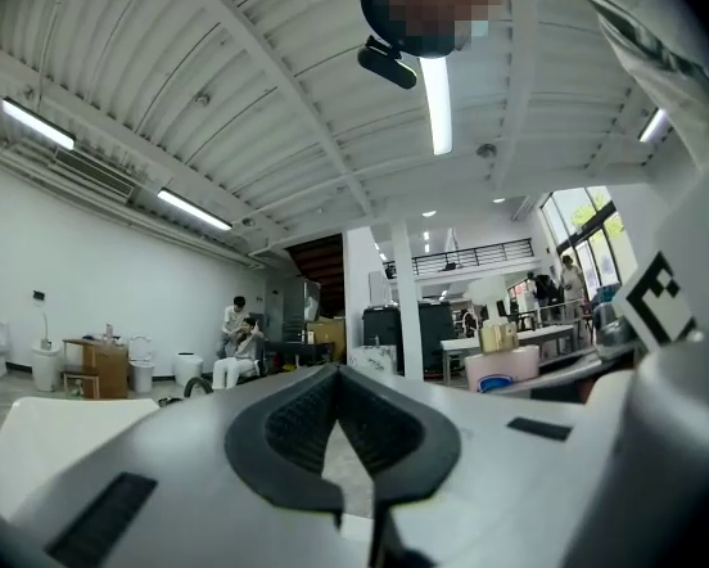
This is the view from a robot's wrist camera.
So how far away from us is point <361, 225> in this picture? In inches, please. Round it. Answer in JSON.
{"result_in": 127}
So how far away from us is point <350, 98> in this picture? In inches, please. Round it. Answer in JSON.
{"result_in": 53}
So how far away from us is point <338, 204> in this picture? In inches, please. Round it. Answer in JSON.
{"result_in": 120}
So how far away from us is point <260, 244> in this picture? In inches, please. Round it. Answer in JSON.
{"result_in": 157}
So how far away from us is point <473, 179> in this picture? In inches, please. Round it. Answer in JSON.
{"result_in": 98}
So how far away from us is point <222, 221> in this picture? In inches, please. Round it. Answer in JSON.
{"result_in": 100}
